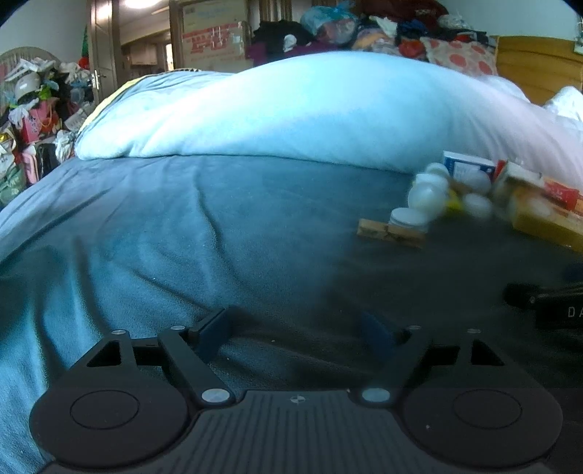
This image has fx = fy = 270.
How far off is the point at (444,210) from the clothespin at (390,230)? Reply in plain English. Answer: Straight-line distance, the clothespin at (390,230) to the point at (444,210): 3.7 inches.
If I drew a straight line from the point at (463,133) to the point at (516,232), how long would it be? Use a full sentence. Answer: Measured in 3D, the distance from the point at (463,133) to the point at (516,232) is 6.5 inches.
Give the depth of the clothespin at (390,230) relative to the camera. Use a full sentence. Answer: Along the camera's viewing axis, the clothespin at (390,230) is 8.8 inches out.
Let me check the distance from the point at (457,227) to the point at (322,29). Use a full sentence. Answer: Going straight from the point at (457,227) to the point at (322,29) covers 58.6 inches.
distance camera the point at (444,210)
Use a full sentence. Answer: From the lens, the point at (444,210) is about 10.4 inches away.
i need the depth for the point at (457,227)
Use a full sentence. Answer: The range from the camera to the point at (457,227) is 9.9 inches.
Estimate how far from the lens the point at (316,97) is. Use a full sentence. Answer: Looking through the camera, the point at (316,97) is about 14.3 inches away.
